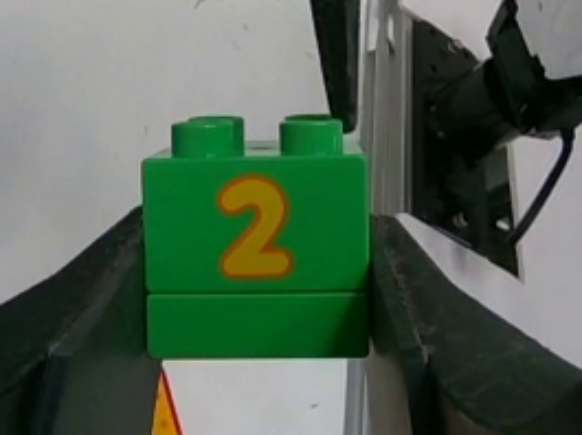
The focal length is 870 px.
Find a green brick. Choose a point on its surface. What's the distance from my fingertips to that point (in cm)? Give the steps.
Where the fingertips would meet: pixel (264, 230), depth ≈ 14.9 cm
Green brick: pixel (308, 174), depth ≈ 12.2 cm
Forward = object depth − fingertip depth = 12.2 − 14.9 = -2.7 cm
Right of the fingertips ≈ 0.7 cm
Down from the fingertips ≈ -1.1 cm
Straight-line distance = √(forward² + right² + down²) = √((-2.7)² + 0.7² + (-1.1)²) = 3.0 cm
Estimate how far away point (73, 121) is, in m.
0.458
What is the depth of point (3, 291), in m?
0.391
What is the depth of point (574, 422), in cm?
4.1
